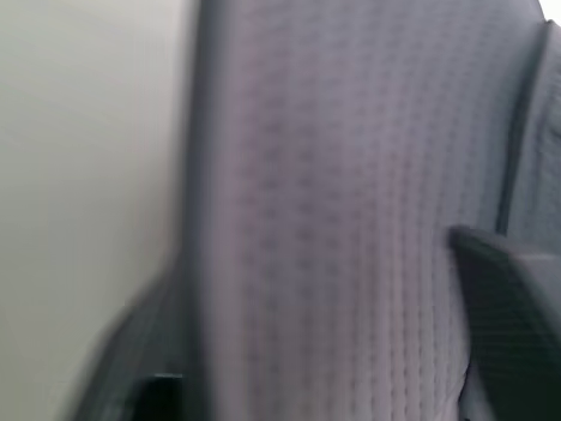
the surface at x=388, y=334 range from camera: 10 cm
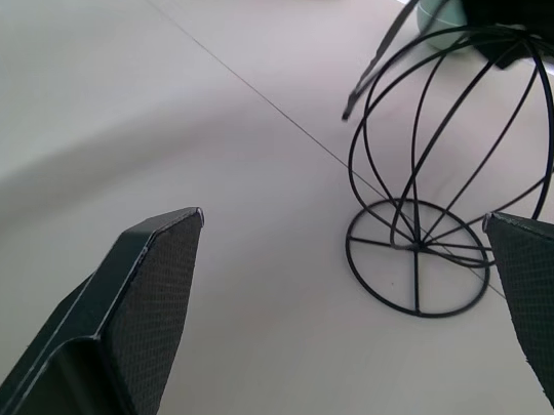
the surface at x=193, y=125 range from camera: 42 cm
